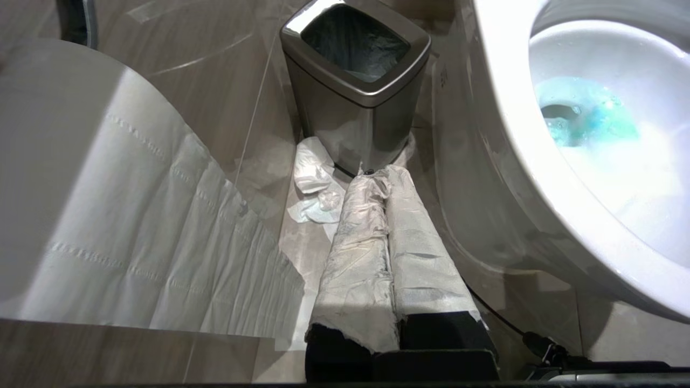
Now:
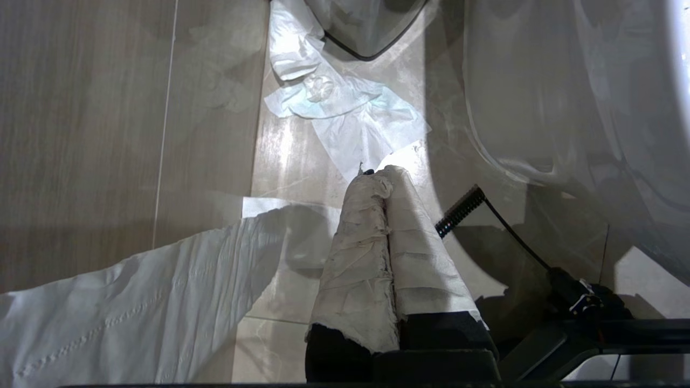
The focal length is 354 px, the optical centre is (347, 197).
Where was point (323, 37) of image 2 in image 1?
[333, 166]
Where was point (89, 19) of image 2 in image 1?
[214, 130]
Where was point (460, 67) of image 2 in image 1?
[434, 186]
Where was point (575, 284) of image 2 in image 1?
[544, 340]
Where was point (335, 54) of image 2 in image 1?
[341, 178]
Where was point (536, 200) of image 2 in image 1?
[511, 287]
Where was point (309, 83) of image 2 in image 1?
[322, 197]
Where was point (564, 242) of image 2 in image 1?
[542, 324]
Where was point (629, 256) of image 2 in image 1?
[605, 337]
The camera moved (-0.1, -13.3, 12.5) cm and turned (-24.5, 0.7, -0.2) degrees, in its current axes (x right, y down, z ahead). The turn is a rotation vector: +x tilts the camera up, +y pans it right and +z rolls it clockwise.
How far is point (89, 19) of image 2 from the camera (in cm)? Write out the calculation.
In image 1: (214, 130)
Lens distortion: small
Without the rotation = (214, 130) rotated by (24.5, -0.7, 0.2) degrees = (182, -54)
Parallax in x = 182 - 89 = 93 px
Pixels from centre = 182 - 347 = -165 px
Depth = (focal length × move right - pixels from centre × move ahead) / parallax = (354 × (-0.1) - (-165) × 12.5) / 93 = (-35.4 - (-2062.5)) / 93 = 2027.1 / 93 = 21.8 cm
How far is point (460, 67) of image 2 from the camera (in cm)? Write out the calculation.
In image 1: (434, 186)
Lens distortion: small
Without the rotation = (434, 186) rotated by (24.5, -0.7, 0.2) degrees = (439, 23)
Parallax in y = 23 - 67 = -44 px
Pixels from centre = 23 - 197 = -174 px
Depth = (focal length × move down - pixels from centre × move ahead) / parallax = (354 × (-13.3) - (-174) × 12.5) / (-44) = (-4708.2 - (-2175)) / (-44) = -2533.2 / (-44) = 57.6 cm
